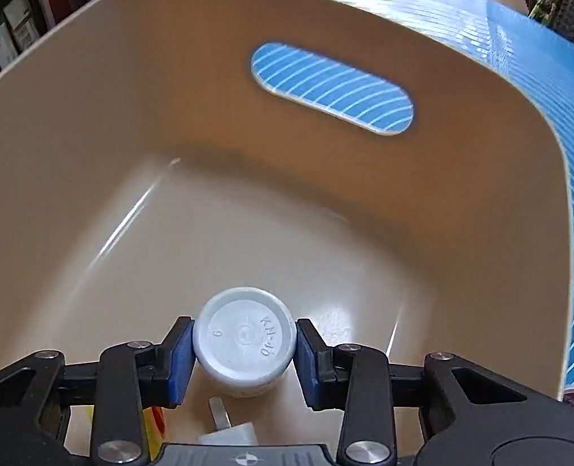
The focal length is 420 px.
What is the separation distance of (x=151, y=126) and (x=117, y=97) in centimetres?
3.5

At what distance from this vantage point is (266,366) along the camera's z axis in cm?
12.7

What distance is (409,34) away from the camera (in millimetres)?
156

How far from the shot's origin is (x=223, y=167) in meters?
0.246

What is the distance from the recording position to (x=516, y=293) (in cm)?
13.3

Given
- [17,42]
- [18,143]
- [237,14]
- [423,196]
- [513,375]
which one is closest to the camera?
[513,375]

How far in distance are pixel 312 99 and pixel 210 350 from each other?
213mm

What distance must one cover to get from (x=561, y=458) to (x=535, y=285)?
84 mm

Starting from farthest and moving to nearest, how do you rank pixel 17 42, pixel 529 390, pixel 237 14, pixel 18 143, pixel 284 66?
1. pixel 17 42
2. pixel 284 66
3. pixel 237 14
4. pixel 18 143
5. pixel 529 390

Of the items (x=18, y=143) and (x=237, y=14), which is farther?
(x=237, y=14)

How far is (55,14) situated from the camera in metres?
0.837

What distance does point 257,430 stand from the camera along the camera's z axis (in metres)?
0.181

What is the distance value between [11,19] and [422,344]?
1027 millimetres

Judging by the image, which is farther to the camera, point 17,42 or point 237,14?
point 17,42

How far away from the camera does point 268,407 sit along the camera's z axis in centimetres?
18.8

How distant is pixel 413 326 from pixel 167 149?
17.1 centimetres

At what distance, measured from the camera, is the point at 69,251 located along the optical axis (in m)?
0.199

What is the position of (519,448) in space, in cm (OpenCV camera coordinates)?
(3.9, 3.4, 5.4)

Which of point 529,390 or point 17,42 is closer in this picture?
point 529,390

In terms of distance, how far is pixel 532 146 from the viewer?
0.143m

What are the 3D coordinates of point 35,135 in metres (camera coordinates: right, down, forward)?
(-0.103, -0.041, 0.149)

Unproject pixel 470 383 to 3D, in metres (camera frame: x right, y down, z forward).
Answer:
(0.041, 0.033, 0.083)

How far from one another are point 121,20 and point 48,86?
0.150ft
